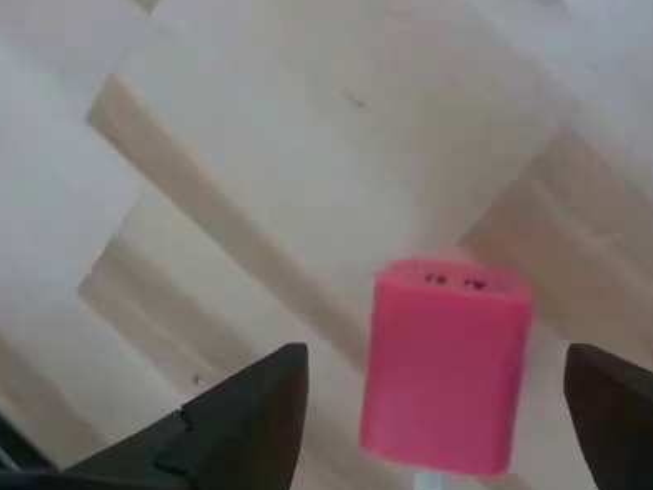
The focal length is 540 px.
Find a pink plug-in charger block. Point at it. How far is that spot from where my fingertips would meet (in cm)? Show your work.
Where the fingertips would meet: at (438, 362), depth ≈ 10.9 cm
Pink plug-in charger block: at (447, 367), depth ≈ 10.7 cm
Ahead = object depth - fingertip depth = 10.7 - 10.9 = -0.2 cm
Right of the fingertips ≈ 0.2 cm
Down from the fingertips ≈ 0.1 cm
Distance = √(ahead² + right² + down²) = √((-0.2)² + 0.2² + 0.1²) = 0.3 cm
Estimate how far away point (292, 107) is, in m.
0.138
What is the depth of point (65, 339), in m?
0.166
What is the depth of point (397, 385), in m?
0.110
